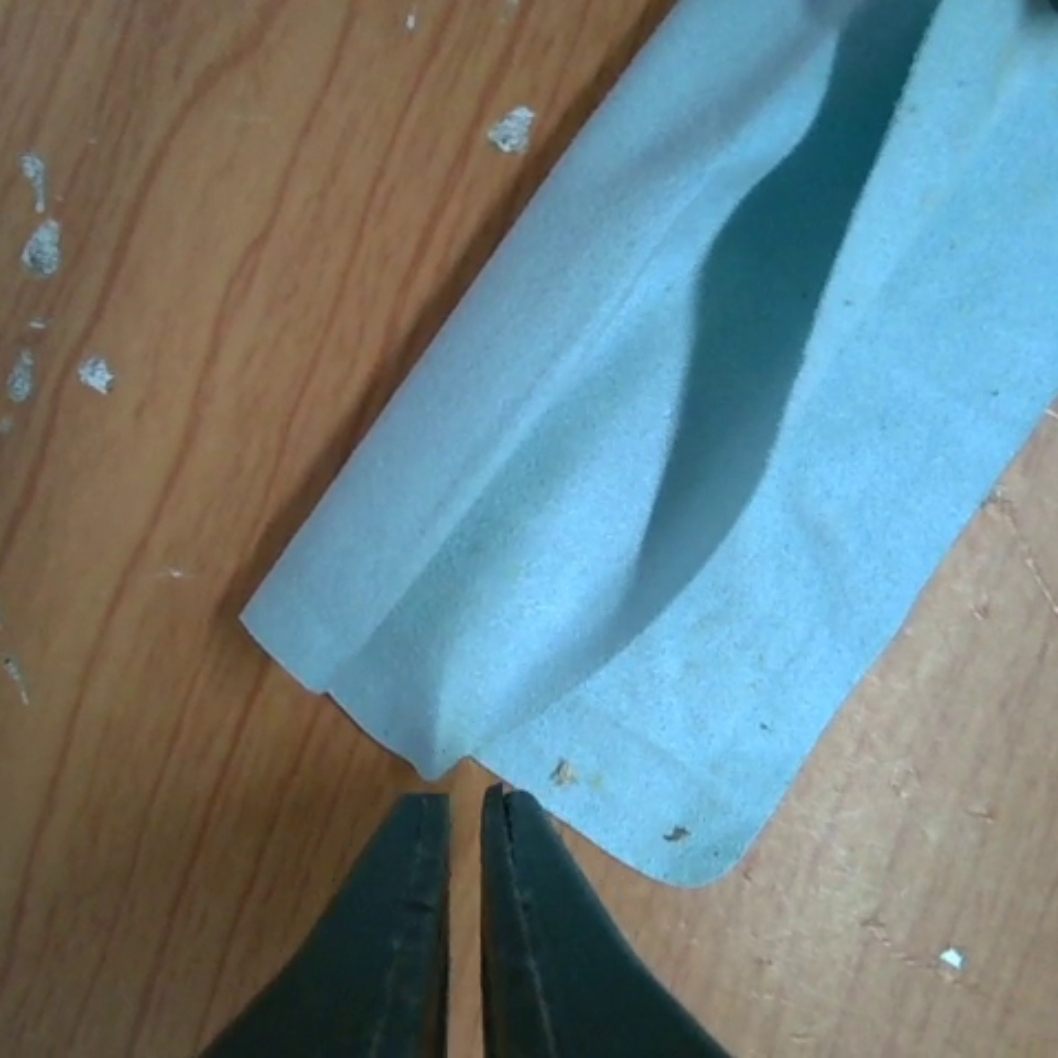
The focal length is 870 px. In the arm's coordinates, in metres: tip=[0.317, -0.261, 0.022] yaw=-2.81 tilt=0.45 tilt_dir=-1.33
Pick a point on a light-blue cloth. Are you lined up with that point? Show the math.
Light-blue cloth: pixel (675, 468)
Where the gripper would land: (459, 814)
Gap right in the image ~ 0.027 m
Gap up in the image ~ 0.042 m
Image right, in the arm's axes = (cos(yaw), sin(yaw)) = (cos(-2.81), sin(-2.81)) = (-0.946, -0.326)
Image up, in the arm's axes = (-sin(yaw), cos(yaw)) = (0.326, -0.946)
Move = gap right * image right + gap up * image up = 0.027 * (-0.946, -0.326) + 0.042 * (0.326, -0.946) = (-0.012, -0.049) m
Target = tip + move = (0.317, -0.261) + (-0.012, -0.049) = (0.305, -0.310) m
Length of the move = sqrt((-0.012)**2 + (-0.049)**2) = 0.050 m
Lined up (within 0.02 m)? 0.050 >= 0.02, so no
